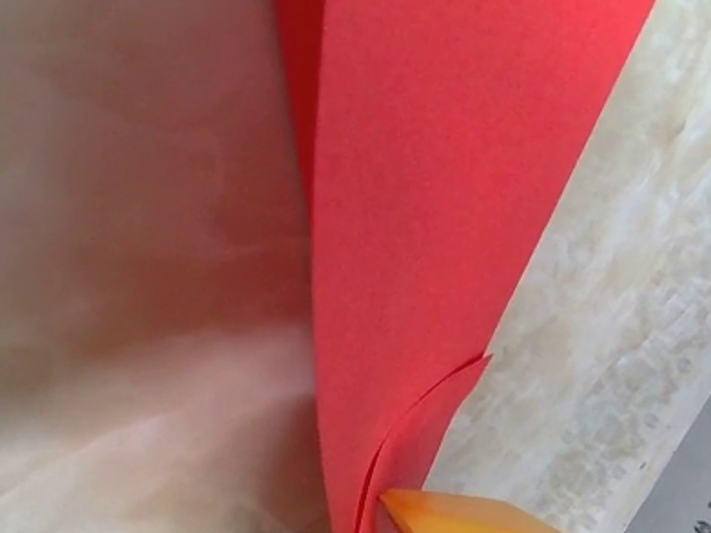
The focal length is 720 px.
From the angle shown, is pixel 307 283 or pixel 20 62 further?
pixel 307 283

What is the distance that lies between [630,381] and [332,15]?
28.3 cm

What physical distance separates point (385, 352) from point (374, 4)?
0.186 feet

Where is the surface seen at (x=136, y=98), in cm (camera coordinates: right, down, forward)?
(-2.5, -1.9, 8.2)

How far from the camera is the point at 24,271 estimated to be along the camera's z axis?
8.1 cm

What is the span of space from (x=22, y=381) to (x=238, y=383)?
3.8 cm

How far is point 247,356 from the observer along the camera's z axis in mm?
117

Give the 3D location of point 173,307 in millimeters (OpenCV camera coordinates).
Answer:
(-26, 6, 100)

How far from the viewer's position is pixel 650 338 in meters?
0.311

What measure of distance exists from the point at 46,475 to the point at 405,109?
2.84 inches

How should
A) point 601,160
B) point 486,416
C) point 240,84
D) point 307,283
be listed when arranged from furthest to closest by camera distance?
1. point 486,416
2. point 601,160
3. point 307,283
4. point 240,84

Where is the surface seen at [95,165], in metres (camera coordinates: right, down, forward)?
(-0.030, -0.011, 0.082)

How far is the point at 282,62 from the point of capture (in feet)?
0.311

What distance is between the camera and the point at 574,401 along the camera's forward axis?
0.892 feet

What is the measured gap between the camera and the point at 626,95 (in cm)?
17.6

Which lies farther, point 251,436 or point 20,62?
point 251,436

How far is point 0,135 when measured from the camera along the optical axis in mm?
73

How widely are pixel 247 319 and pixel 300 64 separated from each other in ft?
0.133

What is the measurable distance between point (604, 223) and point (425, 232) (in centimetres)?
10.7

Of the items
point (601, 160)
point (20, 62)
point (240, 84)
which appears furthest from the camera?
point (601, 160)

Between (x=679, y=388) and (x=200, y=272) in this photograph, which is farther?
(x=679, y=388)

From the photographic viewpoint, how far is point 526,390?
0.743ft

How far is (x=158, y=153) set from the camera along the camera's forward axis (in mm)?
87
